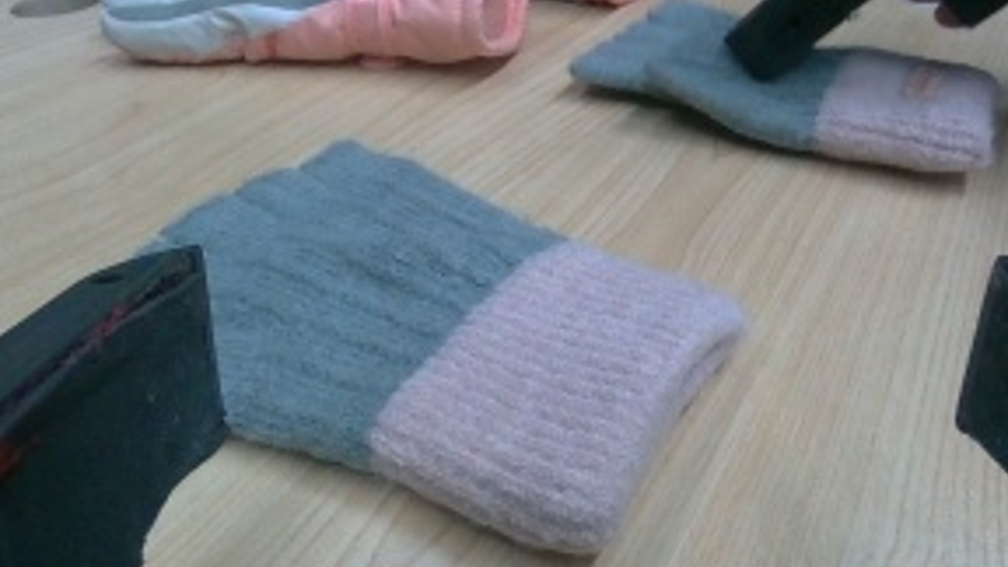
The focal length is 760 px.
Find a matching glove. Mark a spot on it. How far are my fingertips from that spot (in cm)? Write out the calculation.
Where the fingertips would meet: at (582, 303), depth ≈ 11.4 cm
Matching glove: at (880, 106), depth ≈ 26.5 cm
Forward = object depth - fingertip depth = 26.5 - 11.4 = 15.1 cm
Right of the fingertips ≈ 11.7 cm
Down from the fingertips ≈ -5.9 cm
Distance = sqrt(forward^2 + right^2 + down^2) = sqrt(15.1^2 + 11.7^2 + (-5.9)^2) = 20.0 cm
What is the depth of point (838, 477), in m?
0.158
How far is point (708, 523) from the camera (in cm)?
15.0
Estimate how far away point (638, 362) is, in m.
0.159
